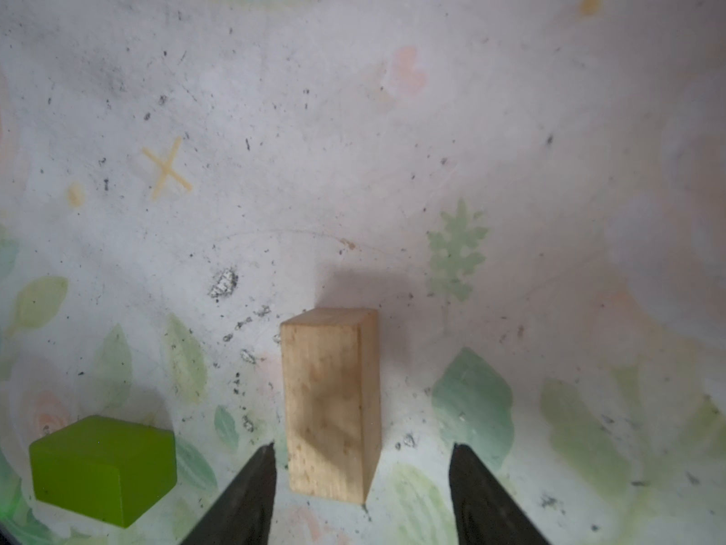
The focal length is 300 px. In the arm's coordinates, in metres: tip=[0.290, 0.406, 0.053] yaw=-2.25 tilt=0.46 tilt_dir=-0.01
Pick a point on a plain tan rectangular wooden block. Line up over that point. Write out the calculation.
Plain tan rectangular wooden block: at (332, 405)
Where the gripper would land: (374, 431)
Error right in the image ≈ -0.014 m
Error up in the image ≈ 0.009 m
Image right, in the arm's axes = (cos(yaw), sin(yaw)) = (cos(-2.25), sin(-2.25)) = (-0.628, -0.778)
Image up, in the arm's axes = (-sin(yaw), cos(yaw)) = (0.778, -0.628)
Move = error right × image right + error up × image up = -0.014 × (-0.628, -0.778) + 0.009 × (0.778, -0.628) = (0.016, 0.005) m
Target = tip + move = (0.290, 0.406) + (0.016, 0.005) = (0.306, 0.411) m
Distance to move = √(0.016² + 0.005²) = 0.017 m
Already lined up (within 0.02 m)? 0.017 < 0.02, so yes
